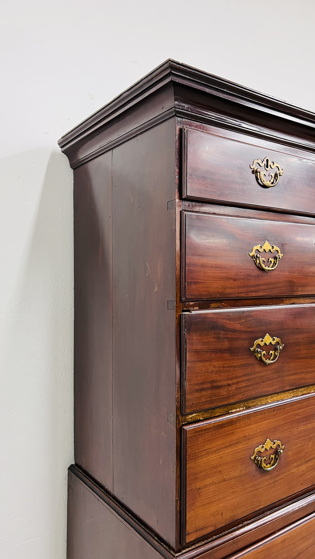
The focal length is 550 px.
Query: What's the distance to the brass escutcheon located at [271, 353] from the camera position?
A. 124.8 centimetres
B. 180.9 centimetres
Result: A.
